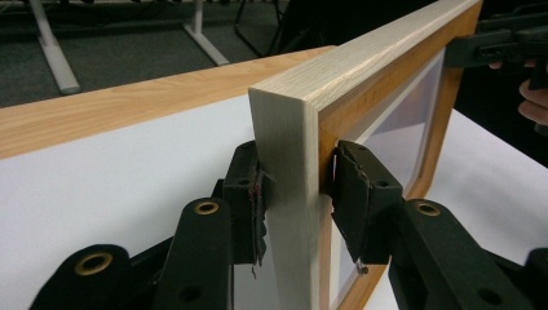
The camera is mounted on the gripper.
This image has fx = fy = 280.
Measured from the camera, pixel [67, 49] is 131.7 centimetres away.
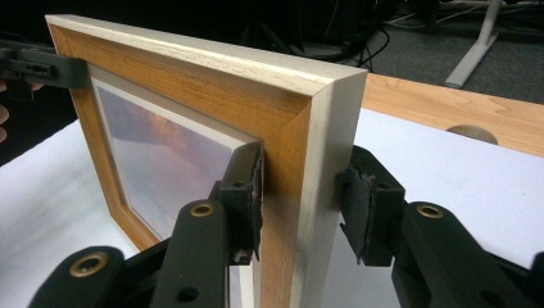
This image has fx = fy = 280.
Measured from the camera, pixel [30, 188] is 38.9 centimetres away.
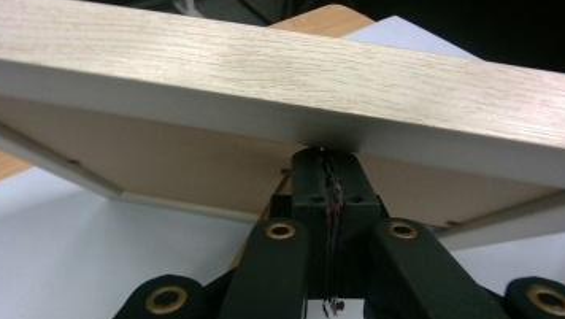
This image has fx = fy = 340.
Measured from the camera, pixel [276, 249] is 6.6 centimetres away.
